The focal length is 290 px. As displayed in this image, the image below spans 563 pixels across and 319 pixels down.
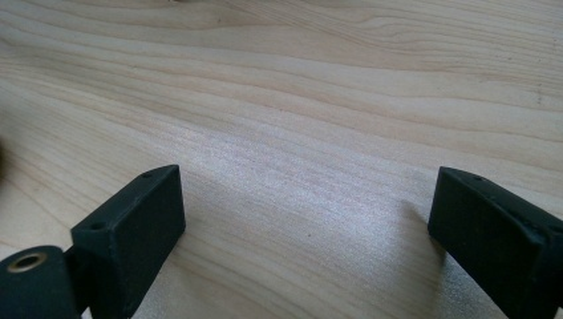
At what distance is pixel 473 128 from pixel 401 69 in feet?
0.099

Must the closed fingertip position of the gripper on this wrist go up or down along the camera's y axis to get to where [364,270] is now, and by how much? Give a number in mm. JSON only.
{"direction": "down", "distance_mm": 20}

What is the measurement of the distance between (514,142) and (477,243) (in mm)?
52

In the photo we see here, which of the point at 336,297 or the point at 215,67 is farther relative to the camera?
the point at 215,67

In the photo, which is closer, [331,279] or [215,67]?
[331,279]

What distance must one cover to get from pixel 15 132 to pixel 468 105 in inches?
5.56

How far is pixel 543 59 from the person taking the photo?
10.4 cm

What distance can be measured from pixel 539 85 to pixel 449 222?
75 mm

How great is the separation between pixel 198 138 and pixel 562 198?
0.102m

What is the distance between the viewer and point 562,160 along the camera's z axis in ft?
0.274

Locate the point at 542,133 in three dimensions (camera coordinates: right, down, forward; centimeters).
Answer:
(8.0, -0.8, 8.8)

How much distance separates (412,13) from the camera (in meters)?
0.116

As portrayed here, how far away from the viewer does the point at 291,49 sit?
0.345 feet

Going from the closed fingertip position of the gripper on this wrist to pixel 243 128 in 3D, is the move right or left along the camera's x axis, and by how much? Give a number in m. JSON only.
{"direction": "left", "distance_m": 0.020}

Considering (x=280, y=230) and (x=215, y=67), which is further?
(x=215, y=67)

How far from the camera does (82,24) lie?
0.111 m

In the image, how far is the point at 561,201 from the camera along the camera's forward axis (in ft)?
0.254

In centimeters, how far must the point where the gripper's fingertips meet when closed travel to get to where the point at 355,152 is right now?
3.2

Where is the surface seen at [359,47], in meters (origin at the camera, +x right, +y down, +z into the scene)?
(0.029, -0.041, 0.106)

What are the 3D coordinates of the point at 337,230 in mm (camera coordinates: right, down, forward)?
(14, 18, 73)

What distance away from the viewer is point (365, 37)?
109mm

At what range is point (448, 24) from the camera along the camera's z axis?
0.371 ft

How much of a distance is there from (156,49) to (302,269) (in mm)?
90

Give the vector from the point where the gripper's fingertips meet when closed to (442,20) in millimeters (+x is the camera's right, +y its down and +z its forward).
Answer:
(56, -62, 2)

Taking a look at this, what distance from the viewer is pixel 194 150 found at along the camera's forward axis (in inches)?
3.30
